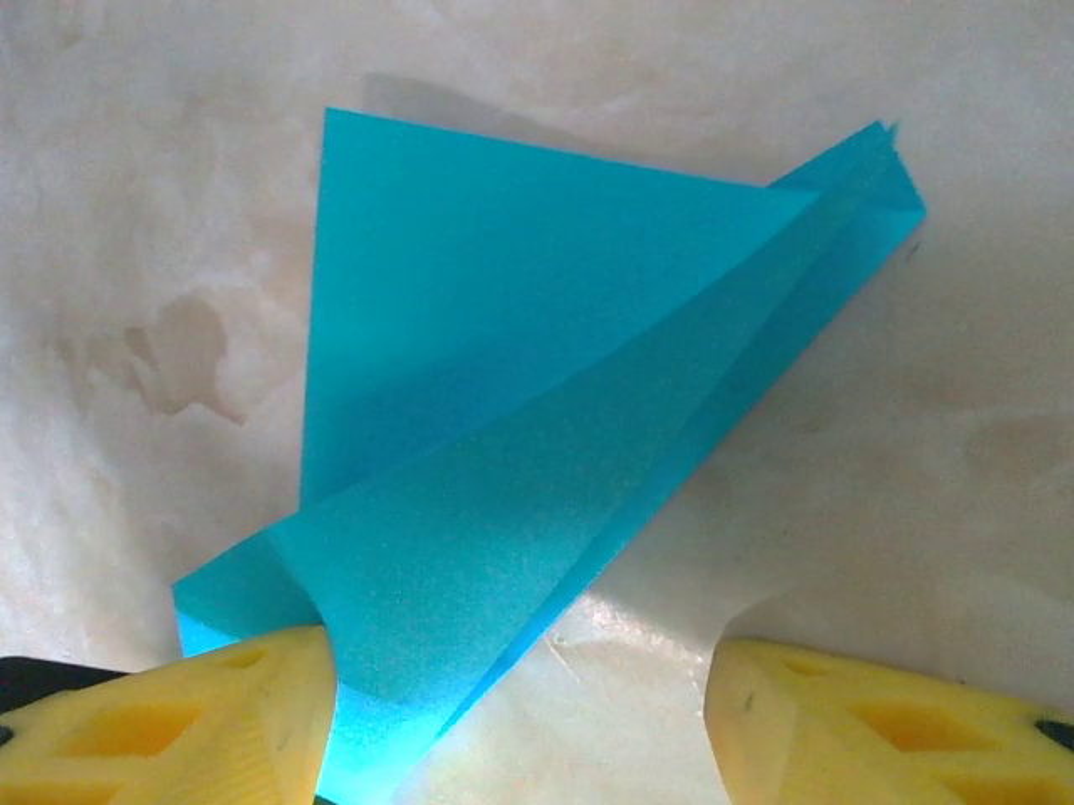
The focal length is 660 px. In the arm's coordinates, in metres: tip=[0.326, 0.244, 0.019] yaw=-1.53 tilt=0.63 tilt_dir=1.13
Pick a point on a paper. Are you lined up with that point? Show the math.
Paper: pixel (537, 420)
Spot straight below the gripper: (579, 626)
Error right in the image ≈ 0.003 m
Error up in the image ≈ 0.036 m
Image right, in the arm's axes = (cos(yaw), sin(yaw)) = (cos(-1.53), sin(-1.53)) = (0.041, -0.999)
Image up, in the arm's axes = (-sin(yaw), cos(yaw)) = (0.999, 0.041)
Move = error right × image right + error up × image up = 0.003 × (0.041, -0.999) + 0.036 × (0.999, 0.041) = (0.036, -0.002) m
Target = tip + move = (0.326, 0.244) + (0.036, -0.002) = (0.362, 0.242) m
Distance to move = √(0.036² + (-0.002)²) = 0.036 m
Lined up (within 0.02 m)? 0.036 ≥ 0.02, so no
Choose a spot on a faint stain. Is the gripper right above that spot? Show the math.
Faint stain: pixel (185, 353)
Spot straight below the gripper: (579, 626)
Error right in the image ≈ -0.098 m
Error up in the image ≈ 0.038 m
Image right, in the arm's axes = (cos(yaw), sin(yaw)) = (cos(-1.53), sin(-1.53)) = (0.041, -0.999)
Image up, in the arm's axes = (-sin(yaw), cos(yaw)) = (0.999, 0.041)
Move = error right × image right + error up × image up = -0.098 × (0.041, -0.999) + 0.038 × (0.999, 0.041) = (0.034, 0.099) m
Target = tip + move = (0.326, 0.244) + (0.034, 0.099) = (0.360, 0.343) m
Distance to move = √(0.034² + 0.099²) = 0.105 m
Lined up (within 0.02 m)? 0.105 ≥ 0.02, so no
